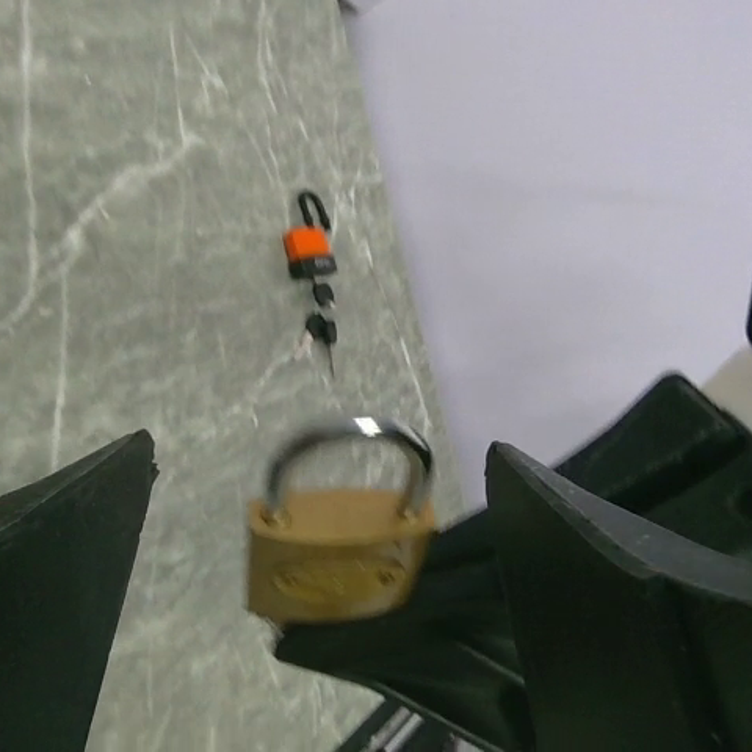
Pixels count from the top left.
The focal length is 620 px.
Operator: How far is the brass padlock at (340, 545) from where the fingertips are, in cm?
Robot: 3.4 centimetres away.
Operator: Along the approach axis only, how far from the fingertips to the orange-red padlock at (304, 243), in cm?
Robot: I'd say 35.5 centimetres.
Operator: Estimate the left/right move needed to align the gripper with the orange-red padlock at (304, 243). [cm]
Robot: 3.4 centimetres left or so.
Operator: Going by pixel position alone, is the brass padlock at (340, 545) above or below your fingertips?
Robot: The brass padlock at (340, 545) appears below the fingertips in the image.
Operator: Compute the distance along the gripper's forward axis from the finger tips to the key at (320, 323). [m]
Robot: Roughly 0.313 metres ahead of the tips.
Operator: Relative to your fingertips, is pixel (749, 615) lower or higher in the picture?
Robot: In the picture, pixel (749, 615) appears lower than the fingertips.
